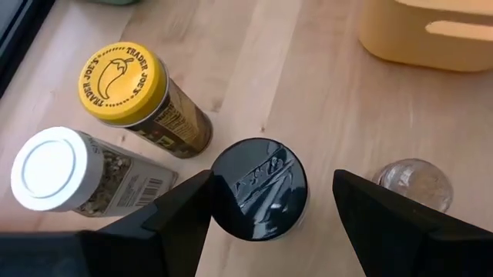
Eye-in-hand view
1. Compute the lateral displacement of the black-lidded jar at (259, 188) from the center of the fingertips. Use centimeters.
0.6 cm left
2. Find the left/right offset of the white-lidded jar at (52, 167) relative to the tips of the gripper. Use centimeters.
11.0 cm left
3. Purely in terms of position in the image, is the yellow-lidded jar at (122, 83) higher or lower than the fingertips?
higher
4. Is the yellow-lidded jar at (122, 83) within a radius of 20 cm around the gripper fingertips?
yes
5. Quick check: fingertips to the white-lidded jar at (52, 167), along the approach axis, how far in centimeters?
1.7 cm
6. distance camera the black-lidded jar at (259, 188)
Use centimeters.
10.6 cm
